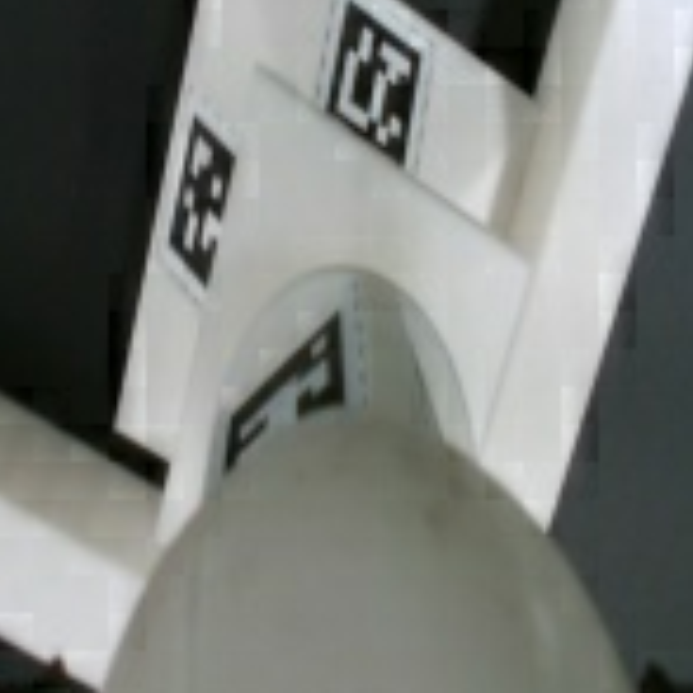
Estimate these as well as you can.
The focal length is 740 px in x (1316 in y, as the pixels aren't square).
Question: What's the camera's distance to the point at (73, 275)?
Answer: about 196 millimeters

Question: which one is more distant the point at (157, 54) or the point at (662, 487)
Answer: the point at (662, 487)

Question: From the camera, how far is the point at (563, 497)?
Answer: about 222 millimeters

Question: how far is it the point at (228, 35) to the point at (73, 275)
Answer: about 57 millimeters

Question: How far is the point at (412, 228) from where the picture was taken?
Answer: about 140 millimeters

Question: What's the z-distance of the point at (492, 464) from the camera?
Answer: about 185 millimeters

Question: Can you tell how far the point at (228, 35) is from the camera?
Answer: about 181 millimeters

